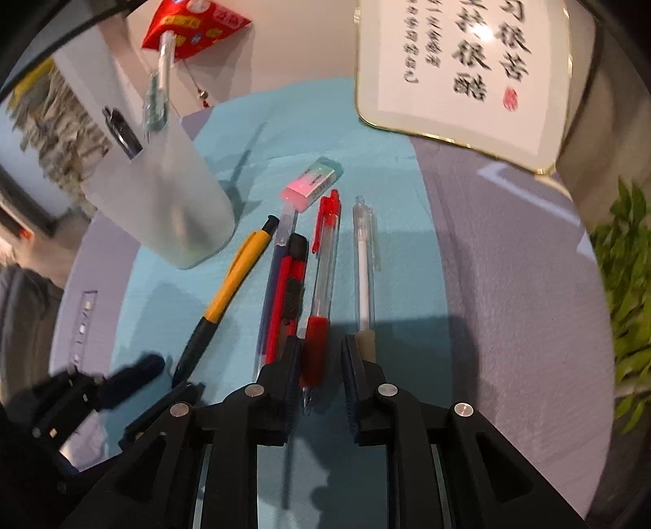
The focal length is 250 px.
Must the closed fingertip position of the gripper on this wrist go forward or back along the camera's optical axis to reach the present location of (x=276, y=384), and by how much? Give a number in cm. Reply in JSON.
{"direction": "back", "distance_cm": 4.6}

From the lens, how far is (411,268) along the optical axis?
0.455 feet

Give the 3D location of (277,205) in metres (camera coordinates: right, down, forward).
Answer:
(-0.034, -0.053, 0.176)

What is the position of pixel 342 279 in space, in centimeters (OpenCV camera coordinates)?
(1.1, 0.1, 14.4)

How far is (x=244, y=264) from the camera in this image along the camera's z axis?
0.497ft

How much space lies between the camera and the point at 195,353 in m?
0.137

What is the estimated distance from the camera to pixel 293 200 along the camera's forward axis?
16.8cm

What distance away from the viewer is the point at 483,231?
0.138 meters

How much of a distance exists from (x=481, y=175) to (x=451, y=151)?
34 mm

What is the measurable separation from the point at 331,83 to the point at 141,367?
36.0 cm

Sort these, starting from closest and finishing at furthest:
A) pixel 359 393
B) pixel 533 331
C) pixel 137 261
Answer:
pixel 359 393 < pixel 533 331 < pixel 137 261

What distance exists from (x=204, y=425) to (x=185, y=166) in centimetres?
12.9

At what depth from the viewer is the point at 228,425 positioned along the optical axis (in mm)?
59

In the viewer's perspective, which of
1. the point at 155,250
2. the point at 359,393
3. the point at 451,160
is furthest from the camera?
the point at 451,160

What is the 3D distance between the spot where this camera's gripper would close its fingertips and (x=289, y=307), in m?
0.029

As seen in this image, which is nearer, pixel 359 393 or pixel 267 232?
pixel 359 393

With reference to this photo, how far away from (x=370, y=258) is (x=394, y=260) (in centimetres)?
1.5

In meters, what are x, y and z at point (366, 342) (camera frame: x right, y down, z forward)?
(0.021, 0.033, 0.122)

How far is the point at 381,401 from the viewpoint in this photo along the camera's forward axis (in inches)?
2.86

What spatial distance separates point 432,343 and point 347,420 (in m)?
0.059

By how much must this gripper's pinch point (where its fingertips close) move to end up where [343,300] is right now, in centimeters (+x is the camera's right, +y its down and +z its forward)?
(1.0, -2.4, 0.9)

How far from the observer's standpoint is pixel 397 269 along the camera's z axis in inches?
5.51

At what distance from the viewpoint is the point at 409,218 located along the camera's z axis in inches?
5.98

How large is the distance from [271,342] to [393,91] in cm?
21.4

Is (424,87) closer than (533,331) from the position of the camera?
No

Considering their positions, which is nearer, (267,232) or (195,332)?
(195,332)

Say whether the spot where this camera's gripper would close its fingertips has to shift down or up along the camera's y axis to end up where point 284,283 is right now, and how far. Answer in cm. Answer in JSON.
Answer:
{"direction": "up", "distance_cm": 3.4}
